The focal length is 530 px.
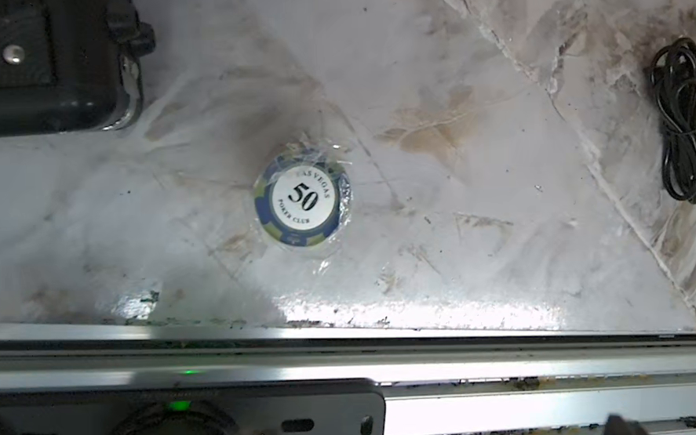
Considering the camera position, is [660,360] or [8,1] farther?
[660,360]

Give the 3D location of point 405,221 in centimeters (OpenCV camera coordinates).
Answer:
(3.2, 0.1, 28.4)

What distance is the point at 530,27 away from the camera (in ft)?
0.901

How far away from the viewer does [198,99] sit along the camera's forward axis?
260 millimetres

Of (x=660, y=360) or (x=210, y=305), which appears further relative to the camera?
(x=660, y=360)

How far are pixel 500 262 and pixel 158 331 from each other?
0.176 m

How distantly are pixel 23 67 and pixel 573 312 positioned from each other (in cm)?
28.5

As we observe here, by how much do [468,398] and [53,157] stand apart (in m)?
0.236

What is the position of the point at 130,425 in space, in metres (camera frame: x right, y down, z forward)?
(-0.093, 0.085, 0.269)

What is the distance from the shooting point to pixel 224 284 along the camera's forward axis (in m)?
0.277

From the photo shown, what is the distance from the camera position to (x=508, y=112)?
0.281 meters

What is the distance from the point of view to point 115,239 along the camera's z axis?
0.267 m

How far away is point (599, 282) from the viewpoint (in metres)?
0.307

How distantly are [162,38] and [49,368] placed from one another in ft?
0.482

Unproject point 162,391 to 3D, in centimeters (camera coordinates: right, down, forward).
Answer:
(-8.3, 7.4, 27.9)

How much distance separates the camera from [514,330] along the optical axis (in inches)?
11.95

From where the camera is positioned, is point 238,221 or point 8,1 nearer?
point 8,1

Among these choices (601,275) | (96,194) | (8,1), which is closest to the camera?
(8,1)

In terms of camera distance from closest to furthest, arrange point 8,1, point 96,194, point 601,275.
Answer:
point 8,1 → point 96,194 → point 601,275

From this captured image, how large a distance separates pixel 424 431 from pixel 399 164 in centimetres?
14.0

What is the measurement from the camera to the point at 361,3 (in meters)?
0.261

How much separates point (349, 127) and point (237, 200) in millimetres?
63

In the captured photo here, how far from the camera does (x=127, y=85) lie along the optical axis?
0.724ft
